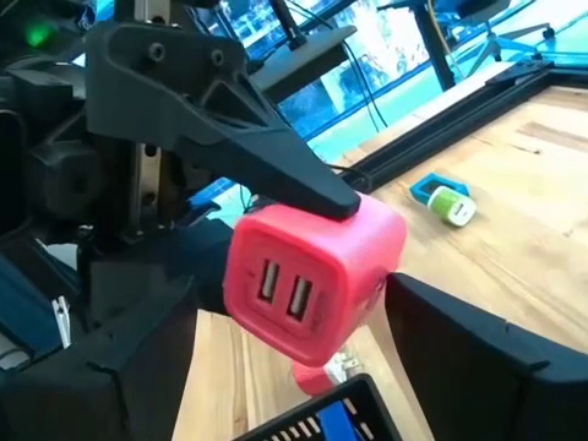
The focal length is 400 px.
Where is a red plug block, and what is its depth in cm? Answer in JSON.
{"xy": [311, 262], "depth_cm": 8.5}
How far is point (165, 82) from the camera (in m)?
0.12
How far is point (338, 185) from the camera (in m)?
0.10
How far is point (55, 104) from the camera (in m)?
0.12
